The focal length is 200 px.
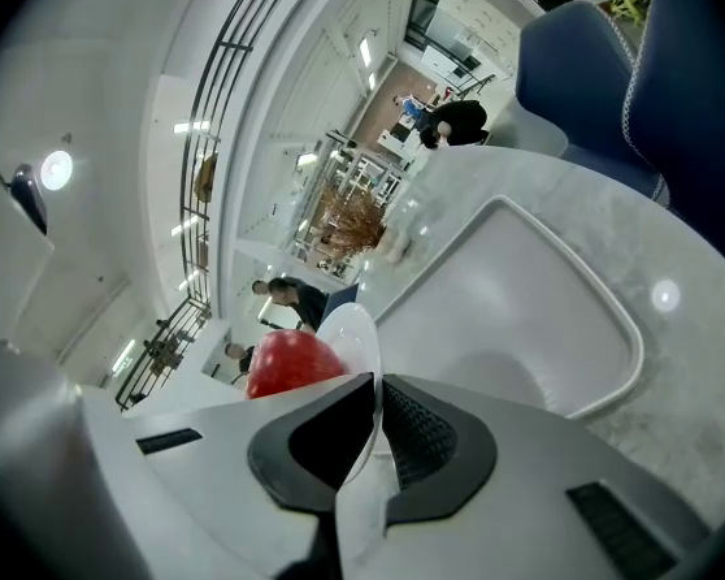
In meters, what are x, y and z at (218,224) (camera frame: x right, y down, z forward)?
(-2.261, -0.992, 2.653)

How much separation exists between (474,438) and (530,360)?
13.6 centimetres

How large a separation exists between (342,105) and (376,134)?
1242mm

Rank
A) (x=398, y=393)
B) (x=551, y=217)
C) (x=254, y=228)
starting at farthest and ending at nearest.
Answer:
1. (x=254, y=228)
2. (x=551, y=217)
3. (x=398, y=393)

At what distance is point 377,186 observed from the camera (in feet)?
8.019

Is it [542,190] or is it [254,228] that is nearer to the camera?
[542,190]

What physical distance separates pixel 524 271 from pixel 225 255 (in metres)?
4.024

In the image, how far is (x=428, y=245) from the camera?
424 millimetres

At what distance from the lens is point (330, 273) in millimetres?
3402

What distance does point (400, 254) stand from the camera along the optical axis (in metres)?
0.544

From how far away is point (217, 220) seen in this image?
8.527 feet

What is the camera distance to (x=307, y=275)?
3261 mm

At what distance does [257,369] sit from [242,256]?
418.5 cm

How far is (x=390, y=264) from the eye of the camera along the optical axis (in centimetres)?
61.1

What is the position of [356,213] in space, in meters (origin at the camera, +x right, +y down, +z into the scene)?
(-0.017, -0.192, 0.479)

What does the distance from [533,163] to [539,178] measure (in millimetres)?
42

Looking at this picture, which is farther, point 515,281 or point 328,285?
point 328,285

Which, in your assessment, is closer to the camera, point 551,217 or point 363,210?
point 551,217

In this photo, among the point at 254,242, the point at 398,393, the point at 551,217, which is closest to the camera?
the point at 398,393

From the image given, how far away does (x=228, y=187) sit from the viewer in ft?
7.786

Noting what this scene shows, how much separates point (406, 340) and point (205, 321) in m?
5.664

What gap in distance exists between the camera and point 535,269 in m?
0.152

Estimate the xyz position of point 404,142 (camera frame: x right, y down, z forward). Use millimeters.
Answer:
(1023, -3767, 4202)
